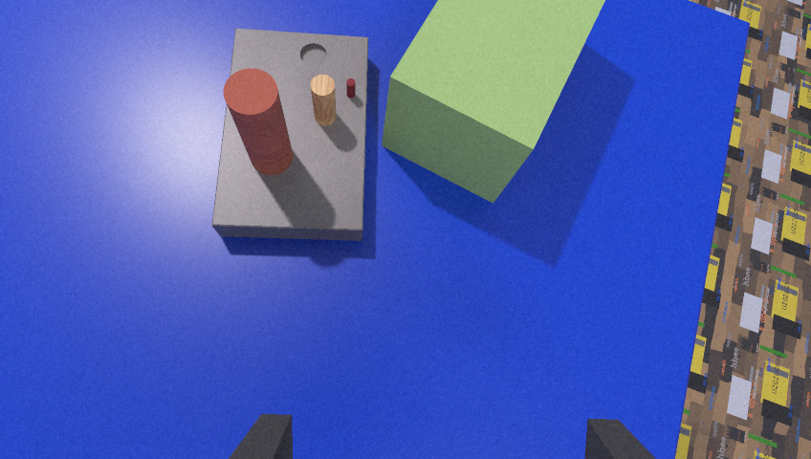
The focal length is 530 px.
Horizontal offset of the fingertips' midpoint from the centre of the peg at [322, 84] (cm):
14.4
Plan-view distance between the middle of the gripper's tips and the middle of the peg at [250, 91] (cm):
13.3
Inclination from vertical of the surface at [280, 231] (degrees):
1
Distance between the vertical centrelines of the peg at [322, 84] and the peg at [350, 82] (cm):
1.7
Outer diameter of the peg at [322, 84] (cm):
1.0
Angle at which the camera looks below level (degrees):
72
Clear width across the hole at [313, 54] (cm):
1.3
